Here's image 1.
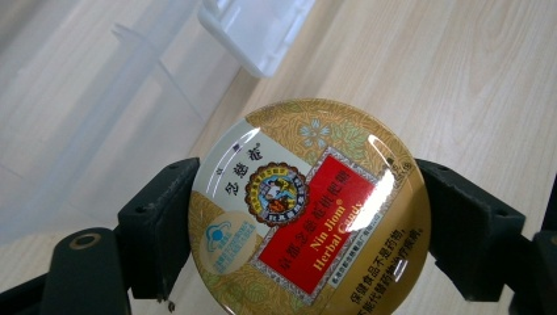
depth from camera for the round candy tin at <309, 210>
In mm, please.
78
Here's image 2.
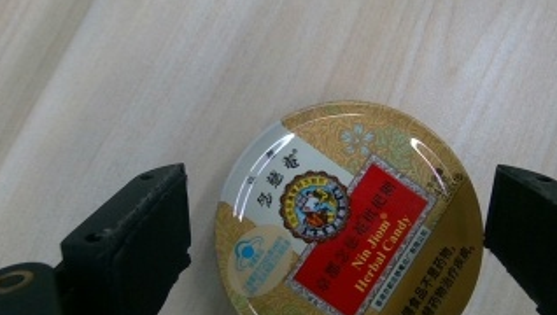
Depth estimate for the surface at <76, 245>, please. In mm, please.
64
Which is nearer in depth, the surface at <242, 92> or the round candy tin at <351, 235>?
round candy tin at <351, 235>
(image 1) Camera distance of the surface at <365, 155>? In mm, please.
78
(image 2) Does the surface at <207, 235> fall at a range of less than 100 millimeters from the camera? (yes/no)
no
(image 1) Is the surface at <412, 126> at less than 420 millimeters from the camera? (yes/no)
yes
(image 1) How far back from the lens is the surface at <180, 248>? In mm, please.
79
